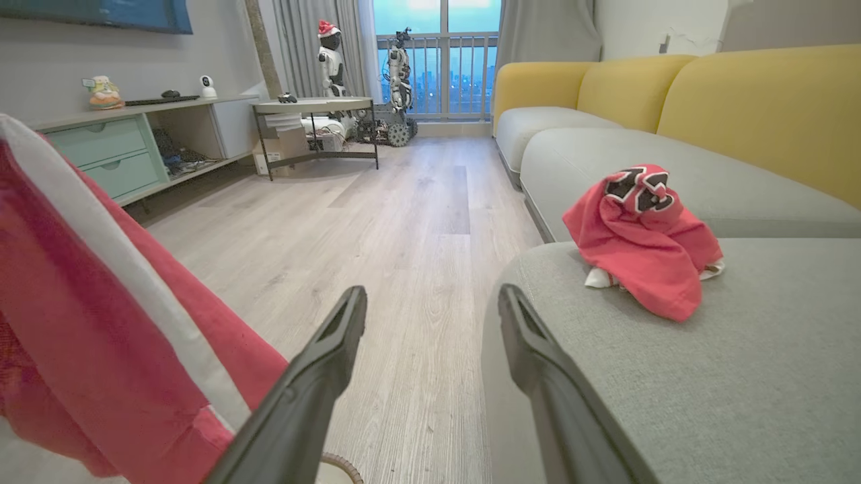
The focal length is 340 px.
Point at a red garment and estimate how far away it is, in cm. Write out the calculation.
Pixel: (641, 237)
Endpoints: (600, 181), (695, 309)
Size in pixels = √((695 − 600)² + (309 − 181)²) = 159 px
True size ≈ 16.4 cm
Distance = focal length × true size ÷ size in pixels = 340 × 16.4 ÷ 159 = 35.1 cm
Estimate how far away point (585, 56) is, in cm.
305.2
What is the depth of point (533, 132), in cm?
172.3
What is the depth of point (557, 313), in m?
0.39
